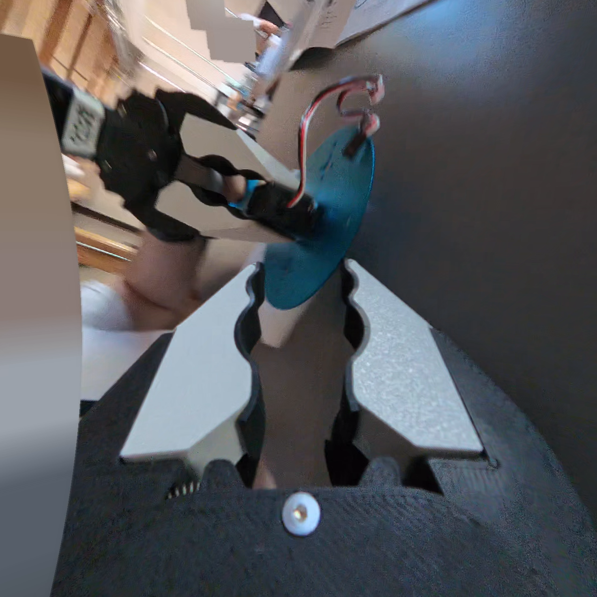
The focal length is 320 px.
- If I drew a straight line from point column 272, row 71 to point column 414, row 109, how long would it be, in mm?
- 3526 mm
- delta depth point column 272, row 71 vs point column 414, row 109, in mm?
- 2832 mm
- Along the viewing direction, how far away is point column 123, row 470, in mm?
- 62 mm
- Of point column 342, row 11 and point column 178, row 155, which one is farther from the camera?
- Point column 342, row 11
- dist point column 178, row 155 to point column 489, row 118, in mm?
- 197 mm
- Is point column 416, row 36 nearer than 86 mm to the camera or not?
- Nope
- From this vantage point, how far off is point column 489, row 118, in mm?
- 138 mm
